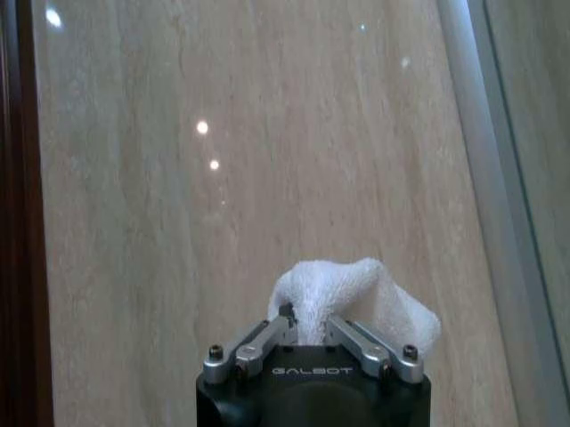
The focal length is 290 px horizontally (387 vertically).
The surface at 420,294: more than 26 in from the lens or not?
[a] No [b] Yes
a
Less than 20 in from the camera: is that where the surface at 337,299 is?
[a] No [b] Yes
b
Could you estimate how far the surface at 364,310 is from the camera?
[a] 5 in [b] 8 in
b
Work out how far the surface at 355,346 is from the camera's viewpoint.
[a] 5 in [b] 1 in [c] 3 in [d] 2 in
a
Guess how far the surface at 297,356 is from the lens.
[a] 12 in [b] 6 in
b
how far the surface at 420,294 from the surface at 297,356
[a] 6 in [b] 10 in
b
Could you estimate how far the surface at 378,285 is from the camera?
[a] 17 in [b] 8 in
b
